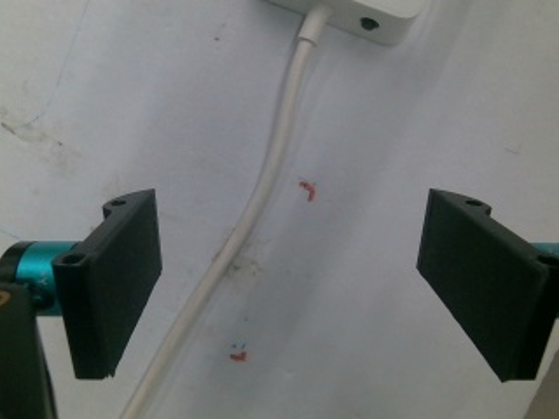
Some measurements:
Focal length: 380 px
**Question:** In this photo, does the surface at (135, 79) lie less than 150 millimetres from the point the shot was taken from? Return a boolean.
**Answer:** false

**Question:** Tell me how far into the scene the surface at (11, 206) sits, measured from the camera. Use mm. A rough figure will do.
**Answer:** 207 millimetres

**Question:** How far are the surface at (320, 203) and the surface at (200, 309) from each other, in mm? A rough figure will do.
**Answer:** 86 millimetres

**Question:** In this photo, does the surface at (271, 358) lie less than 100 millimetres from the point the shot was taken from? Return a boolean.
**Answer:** false

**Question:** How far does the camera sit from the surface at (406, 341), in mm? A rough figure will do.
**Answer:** 198 millimetres

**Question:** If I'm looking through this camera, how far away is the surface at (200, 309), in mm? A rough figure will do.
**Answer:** 203 millimetres

